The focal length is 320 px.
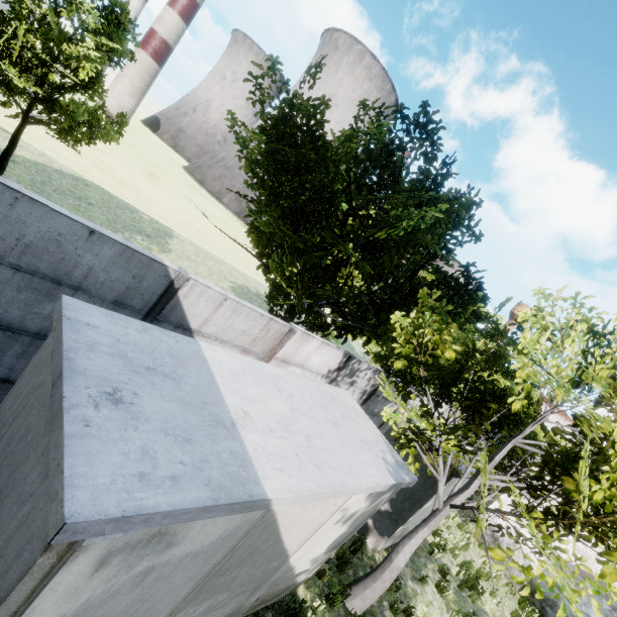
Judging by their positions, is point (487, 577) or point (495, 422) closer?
point (495, 422)

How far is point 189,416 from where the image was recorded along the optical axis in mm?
2975

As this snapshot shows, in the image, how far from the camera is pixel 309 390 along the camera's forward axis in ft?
18.5

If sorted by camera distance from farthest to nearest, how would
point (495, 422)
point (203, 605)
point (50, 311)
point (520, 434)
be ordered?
point (495, 422) > point (520, 434) > point (50, 311) > point (203, 605)

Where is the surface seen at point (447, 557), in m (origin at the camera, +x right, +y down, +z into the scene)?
(5.21, 9.33, 11.85)

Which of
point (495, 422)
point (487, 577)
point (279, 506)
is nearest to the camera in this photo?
point (279, 506)

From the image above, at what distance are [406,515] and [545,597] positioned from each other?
10.6m

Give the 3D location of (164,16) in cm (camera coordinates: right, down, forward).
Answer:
(-2225, -4496, 5093)

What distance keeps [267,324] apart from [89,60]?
9.56 meters

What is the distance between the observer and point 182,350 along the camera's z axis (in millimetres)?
3816

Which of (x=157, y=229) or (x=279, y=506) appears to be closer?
(x=279, y=506)

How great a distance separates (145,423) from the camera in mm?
2563

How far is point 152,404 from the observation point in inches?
110

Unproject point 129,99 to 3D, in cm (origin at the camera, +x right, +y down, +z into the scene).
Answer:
(-2910, -3401, 5365)

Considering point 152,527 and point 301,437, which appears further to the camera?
point 301,437

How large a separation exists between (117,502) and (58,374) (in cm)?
115

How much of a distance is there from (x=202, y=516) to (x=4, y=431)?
2141mm

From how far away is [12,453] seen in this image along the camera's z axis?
2682 millimetres

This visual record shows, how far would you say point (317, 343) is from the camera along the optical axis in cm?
843

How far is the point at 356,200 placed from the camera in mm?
7263

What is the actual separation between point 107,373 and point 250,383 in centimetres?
191

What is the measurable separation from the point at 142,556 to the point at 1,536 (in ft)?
3.11

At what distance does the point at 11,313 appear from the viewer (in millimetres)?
4416
